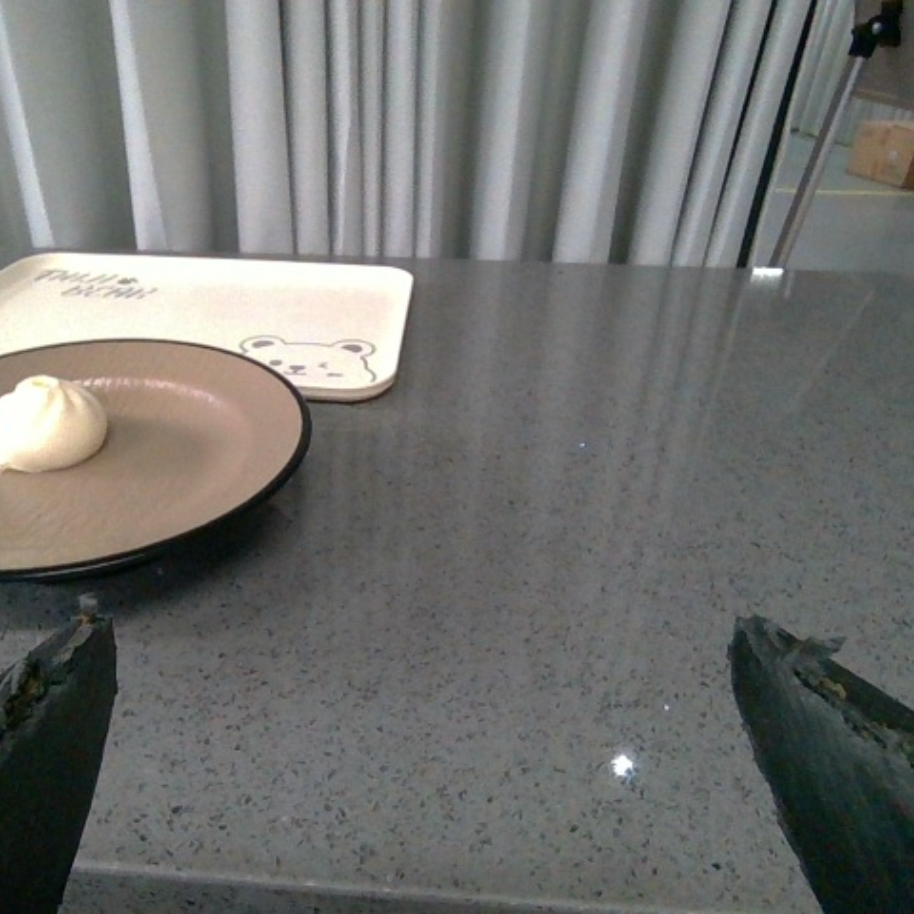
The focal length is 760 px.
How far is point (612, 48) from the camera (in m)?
0.67
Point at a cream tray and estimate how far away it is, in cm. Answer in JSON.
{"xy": [174, 305], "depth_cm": 65.2}
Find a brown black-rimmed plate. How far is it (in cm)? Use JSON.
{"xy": [174, 476], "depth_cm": 37.4}
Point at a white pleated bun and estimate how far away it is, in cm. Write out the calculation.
Position in the image: (44, 421)
Opposite edges: (45, 376), (45, 471)
Span in the image = 471 - 376 = 95 px
Real span ~ 4.8 cm
Distance = focal length * real span / span in the image = 760 * 4.8 / 95 = 38.4 cm
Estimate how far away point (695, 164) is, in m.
0.73
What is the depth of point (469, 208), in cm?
78.2
